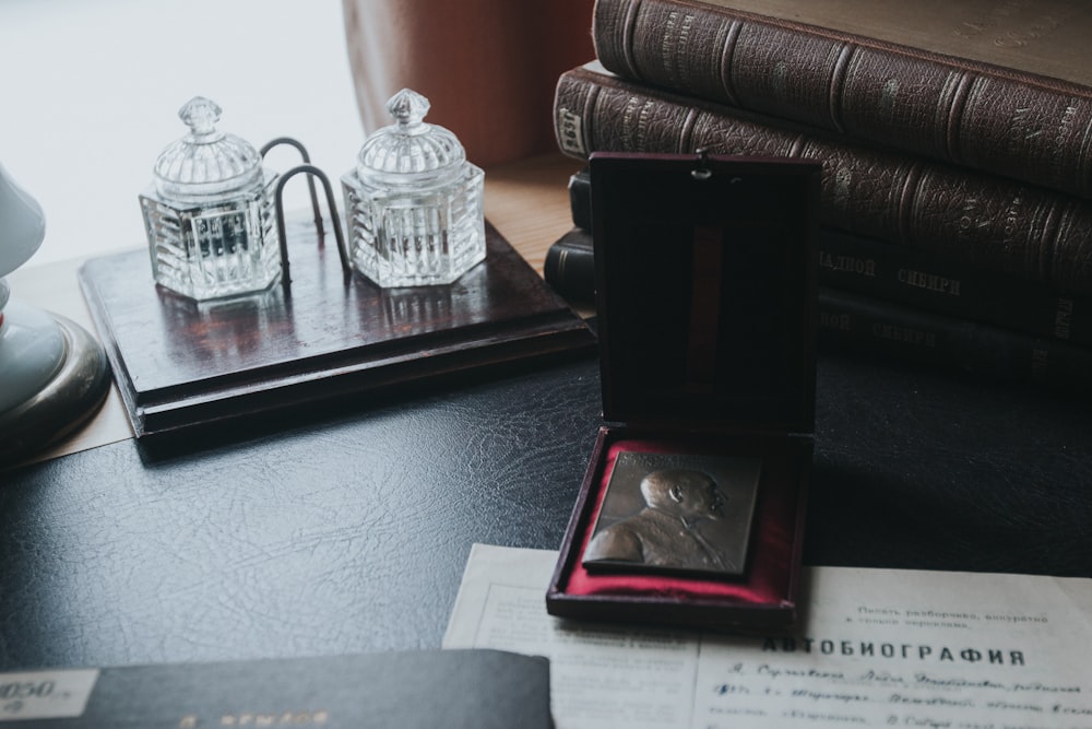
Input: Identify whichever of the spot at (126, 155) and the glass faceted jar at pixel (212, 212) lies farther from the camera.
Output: The spot at (126, 155), by depth.
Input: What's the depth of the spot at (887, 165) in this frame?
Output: The camera is 79.5 cm from the spot at (887, 165).
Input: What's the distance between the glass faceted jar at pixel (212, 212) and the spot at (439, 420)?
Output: Roughly 14.0 cm in a straight line.
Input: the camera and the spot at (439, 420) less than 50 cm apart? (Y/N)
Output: N
